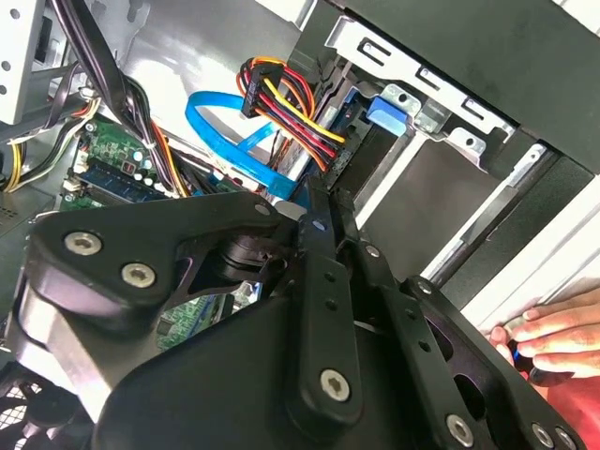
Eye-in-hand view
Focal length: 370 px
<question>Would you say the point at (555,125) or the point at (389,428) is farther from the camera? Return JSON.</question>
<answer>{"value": "point at (555,125)"}</answer>
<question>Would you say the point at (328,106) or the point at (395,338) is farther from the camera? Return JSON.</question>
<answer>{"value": "point at (328,106)"}</answer>
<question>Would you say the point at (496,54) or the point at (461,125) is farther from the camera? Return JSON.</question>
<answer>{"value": "point at (461,125)"}</answer>
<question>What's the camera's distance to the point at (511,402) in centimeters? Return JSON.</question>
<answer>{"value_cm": 8.7}</answer>
